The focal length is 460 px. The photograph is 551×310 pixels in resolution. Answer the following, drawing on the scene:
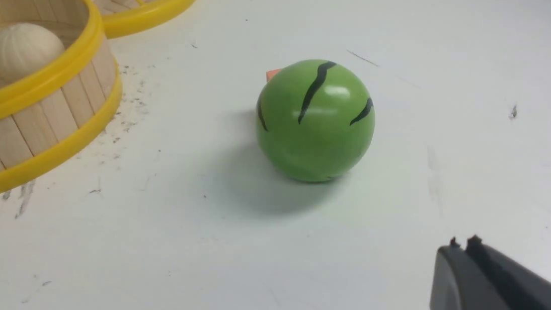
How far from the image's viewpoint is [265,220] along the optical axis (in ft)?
0.919

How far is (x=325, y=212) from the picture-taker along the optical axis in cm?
28.3

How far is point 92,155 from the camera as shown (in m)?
0.335

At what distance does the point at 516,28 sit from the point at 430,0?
0.097 m

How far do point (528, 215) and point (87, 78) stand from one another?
306mm

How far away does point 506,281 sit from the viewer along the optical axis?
0.090 metres

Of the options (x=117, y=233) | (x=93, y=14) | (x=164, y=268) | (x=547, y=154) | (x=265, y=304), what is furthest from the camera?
(x=93, y=14)

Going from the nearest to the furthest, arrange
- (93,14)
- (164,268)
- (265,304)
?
(265,304) < (164,268) < (93,14)

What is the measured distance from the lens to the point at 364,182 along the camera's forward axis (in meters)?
0.300

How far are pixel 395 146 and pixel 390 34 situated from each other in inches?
6.54

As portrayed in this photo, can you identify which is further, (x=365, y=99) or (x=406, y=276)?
(x=365, y=99)

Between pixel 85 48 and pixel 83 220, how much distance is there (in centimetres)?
12.3

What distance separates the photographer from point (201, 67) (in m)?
0.420

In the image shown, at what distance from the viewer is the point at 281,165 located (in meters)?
0.281

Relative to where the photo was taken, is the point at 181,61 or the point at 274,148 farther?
the point at 181,61

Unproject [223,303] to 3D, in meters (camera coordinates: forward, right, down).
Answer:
(0.239, -0.028, 0.078)

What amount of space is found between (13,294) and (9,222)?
0.190 ft

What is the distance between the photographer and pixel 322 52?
0.429 meters

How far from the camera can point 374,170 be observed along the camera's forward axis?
308 millimetres

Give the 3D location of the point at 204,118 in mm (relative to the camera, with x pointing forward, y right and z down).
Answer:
(362, -56, -29)

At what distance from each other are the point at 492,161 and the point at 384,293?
0.133m

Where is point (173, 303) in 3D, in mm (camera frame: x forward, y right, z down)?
(241, -54, 78)
